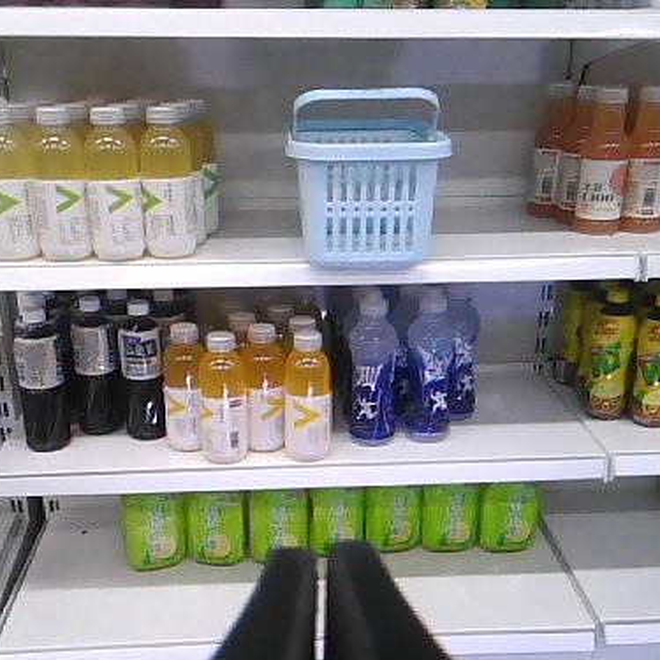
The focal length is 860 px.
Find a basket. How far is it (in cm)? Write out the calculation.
Pixel: (366, 171)
Opposite edges: (300, 178), (435, 178)
Size in pixels = 435 − 300 = 135 px
Physical size ≈ 16.1 cm
Depth = focal length × physical size ÷ size in pixels = 860 × 16.1 ÷ 135 = 102.6 cm
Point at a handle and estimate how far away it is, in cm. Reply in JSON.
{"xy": [324, 95], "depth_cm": 99.8}
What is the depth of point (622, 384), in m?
1.343
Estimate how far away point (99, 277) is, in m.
1.088
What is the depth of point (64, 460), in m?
1.240
